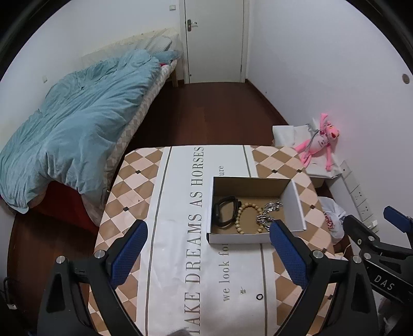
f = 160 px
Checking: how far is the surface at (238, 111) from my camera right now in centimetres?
150.3 cm

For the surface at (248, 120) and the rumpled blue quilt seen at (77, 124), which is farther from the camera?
The surface at (248, 120)

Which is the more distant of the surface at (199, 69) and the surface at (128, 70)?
The surface at (199, 69)

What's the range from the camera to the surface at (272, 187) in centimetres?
33.2 cm

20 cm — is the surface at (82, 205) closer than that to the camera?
No

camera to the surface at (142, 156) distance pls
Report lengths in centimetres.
45.8 cm

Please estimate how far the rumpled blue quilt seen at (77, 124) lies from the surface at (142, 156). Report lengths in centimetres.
24.8 cm

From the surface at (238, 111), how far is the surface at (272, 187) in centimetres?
136.3 cm

